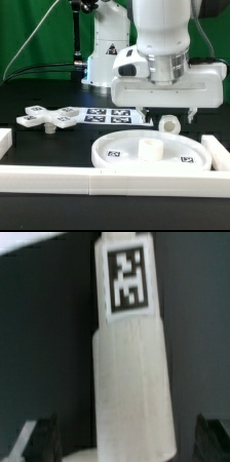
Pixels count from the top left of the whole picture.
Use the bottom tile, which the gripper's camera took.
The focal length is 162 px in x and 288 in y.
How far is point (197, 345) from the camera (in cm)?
12.4
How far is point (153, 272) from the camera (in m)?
0.086
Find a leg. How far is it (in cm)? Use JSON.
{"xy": [128, 355], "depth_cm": 7.5}
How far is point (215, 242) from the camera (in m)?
0.127
